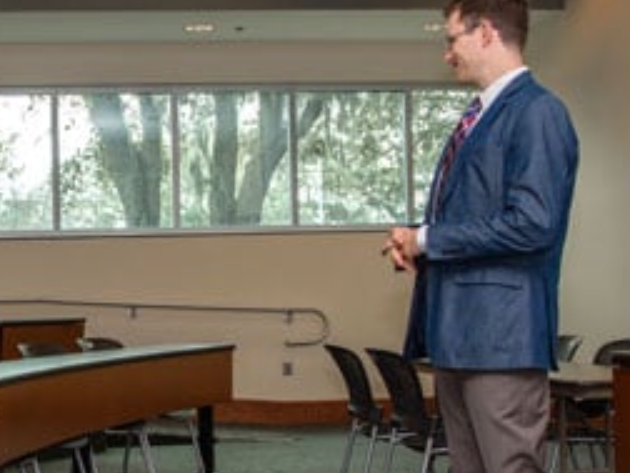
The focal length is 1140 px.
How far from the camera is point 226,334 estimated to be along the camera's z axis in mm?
8989

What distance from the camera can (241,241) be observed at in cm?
910

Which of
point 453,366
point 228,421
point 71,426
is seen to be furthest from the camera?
point 228,421

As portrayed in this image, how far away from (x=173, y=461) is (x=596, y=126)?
358cm

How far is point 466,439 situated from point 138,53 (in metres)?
6.63

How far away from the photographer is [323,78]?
9.33 m

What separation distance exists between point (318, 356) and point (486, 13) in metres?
6.40

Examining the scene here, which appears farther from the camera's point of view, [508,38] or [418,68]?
[418,68]

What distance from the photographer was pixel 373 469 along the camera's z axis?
6382 millimetres

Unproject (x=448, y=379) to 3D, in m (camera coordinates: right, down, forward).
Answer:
(0.32, 0.36, 2.91)

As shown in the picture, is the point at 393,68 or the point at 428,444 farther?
the point at 393,68

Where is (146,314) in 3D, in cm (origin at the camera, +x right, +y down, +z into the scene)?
(-133, 61, 889)

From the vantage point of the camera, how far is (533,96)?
2804 millimetres

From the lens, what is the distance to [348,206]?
9.40 m

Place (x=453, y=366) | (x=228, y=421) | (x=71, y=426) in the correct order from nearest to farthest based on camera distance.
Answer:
(x=453, y=366) < (x=71, y=426) < (x=228, y=421)

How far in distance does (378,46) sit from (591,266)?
2.52m

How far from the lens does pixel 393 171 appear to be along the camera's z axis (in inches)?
376

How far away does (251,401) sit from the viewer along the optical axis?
8.94 meters

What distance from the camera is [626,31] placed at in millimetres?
7613

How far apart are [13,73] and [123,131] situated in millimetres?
973

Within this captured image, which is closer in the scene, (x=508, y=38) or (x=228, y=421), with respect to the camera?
(x=508, y=38)

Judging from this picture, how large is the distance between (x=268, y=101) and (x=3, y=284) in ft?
8.45

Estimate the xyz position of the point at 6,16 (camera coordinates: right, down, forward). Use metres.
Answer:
(-2.07, -1.49, 7.55)
